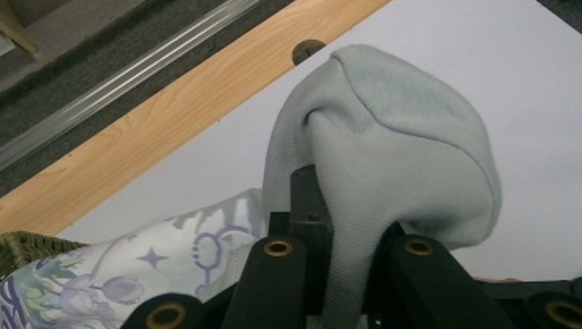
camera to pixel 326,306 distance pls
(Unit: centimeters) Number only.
8.3
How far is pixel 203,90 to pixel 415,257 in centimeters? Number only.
41.0
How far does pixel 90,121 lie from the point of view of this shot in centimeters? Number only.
113.5
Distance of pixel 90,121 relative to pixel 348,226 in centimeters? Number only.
126.2
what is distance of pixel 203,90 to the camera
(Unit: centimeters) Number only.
43.9
